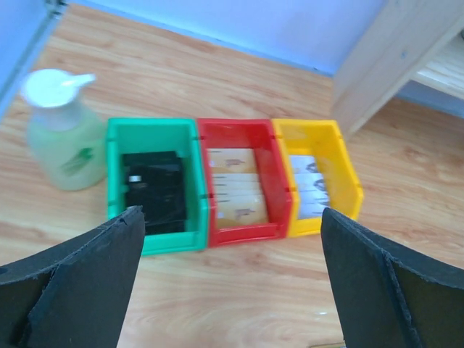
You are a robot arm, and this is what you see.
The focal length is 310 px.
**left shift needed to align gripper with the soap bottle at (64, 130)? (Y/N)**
Y

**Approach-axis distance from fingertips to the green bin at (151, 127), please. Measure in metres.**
0.248

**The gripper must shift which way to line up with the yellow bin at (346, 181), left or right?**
right

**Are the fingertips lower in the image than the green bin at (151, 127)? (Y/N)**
Y

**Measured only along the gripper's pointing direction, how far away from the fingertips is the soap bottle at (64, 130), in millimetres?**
167

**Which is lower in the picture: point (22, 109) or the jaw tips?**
the jaw tips

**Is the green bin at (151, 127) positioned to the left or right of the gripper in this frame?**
left

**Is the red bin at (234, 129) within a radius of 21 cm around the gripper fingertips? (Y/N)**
N

